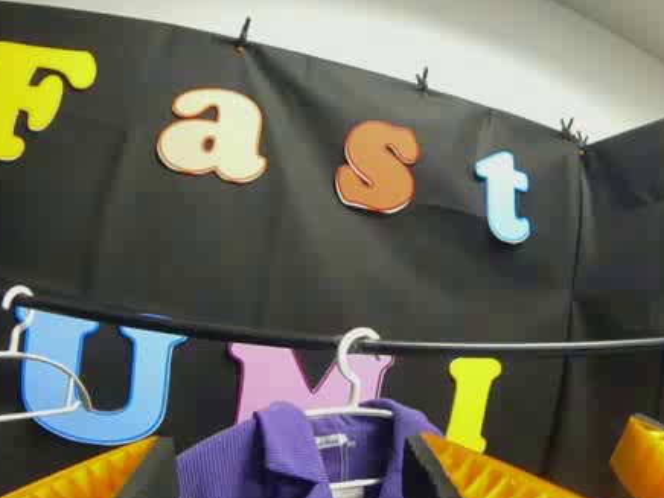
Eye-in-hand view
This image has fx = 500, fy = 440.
Give me the depth of the surface at <611, 370>. (in cm) A rough figure will do.
104 cm
Find the depth of the surface at <500, 119>. (in cm) A rough figure will do.
129 cm
Find the depth of the black rail at <538, 349>. (in cm) A rough figure will do.
46 cm
the depth at the surface at <198, 8> (cm)? A rough figure will do.
164 cm
